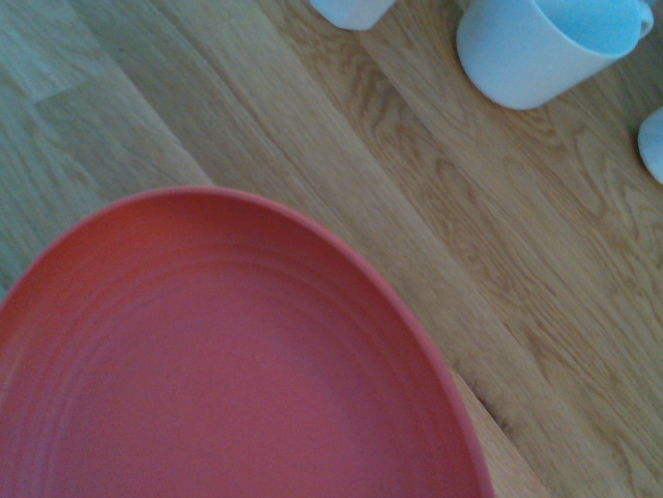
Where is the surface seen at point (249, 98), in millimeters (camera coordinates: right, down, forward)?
(-49, -85, 367)

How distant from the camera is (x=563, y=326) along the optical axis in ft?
1.367

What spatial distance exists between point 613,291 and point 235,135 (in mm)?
286

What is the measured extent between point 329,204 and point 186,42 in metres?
0.123

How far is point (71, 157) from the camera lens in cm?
31.2

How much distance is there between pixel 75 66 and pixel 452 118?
0.783 ft

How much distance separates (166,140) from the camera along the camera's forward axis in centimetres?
33.6

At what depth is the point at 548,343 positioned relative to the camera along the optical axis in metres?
0.407

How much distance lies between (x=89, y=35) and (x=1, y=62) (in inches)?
1.85

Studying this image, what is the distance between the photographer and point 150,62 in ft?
1.138

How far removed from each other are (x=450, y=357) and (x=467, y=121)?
0.547 feet

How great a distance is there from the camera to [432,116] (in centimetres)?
42.4

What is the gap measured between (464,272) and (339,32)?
0.573 ft

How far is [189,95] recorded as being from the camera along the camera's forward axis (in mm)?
350

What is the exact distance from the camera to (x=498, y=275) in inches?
16.00

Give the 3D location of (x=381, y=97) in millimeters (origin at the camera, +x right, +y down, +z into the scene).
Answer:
(32, -95, 410)

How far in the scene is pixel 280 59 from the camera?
1.261 feet

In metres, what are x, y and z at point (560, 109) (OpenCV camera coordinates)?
(0.174, -0.102, 0.483)
